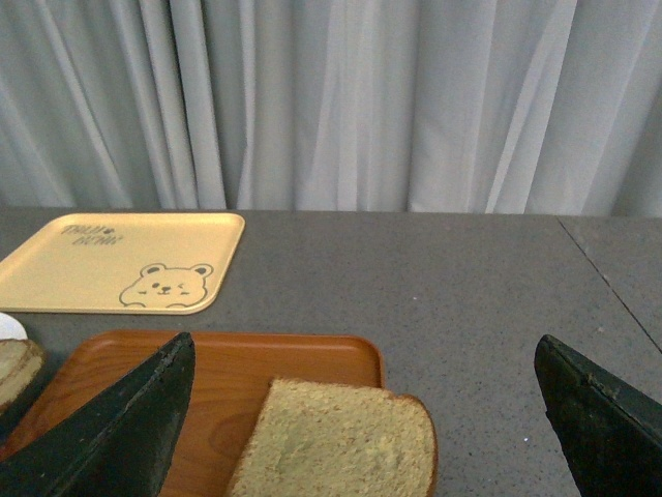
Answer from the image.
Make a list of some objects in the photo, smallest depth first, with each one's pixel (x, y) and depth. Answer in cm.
1. bread slice: [309, 439]; 32.3 cm
2. bread slice: [21, 360]; 34.6 cm
3. brown tray: [234, 372]; 40.4 cm
4. white plate: [9, 327]; 42.9 cm
5. white curtain: [482, 106]; 55.5 cm
6. yellow bear tray: [111, 263]; 56.6 cm

